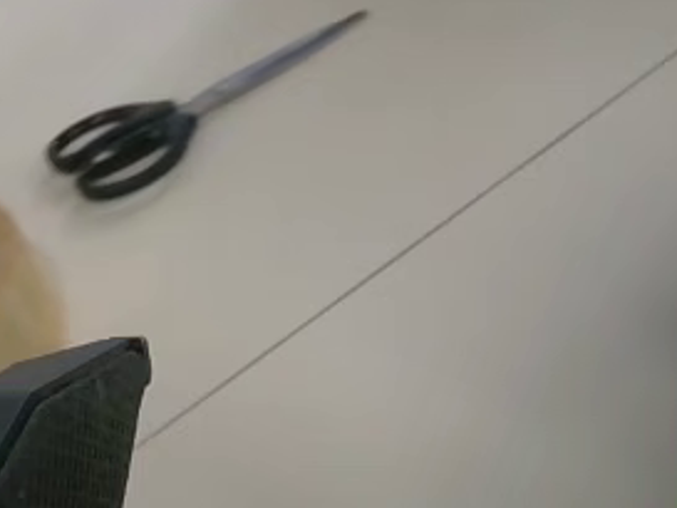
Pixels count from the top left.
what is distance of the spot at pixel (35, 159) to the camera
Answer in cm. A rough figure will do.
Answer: ~46 cm
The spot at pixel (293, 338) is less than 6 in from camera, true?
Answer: No
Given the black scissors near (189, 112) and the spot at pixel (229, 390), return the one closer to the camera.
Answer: The spot at pixel (229, 390)
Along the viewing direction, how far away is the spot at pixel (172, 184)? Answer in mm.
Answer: ~422 mm
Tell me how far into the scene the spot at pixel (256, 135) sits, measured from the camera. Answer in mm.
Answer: ~434 mm
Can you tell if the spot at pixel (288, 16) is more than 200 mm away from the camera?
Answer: Yes
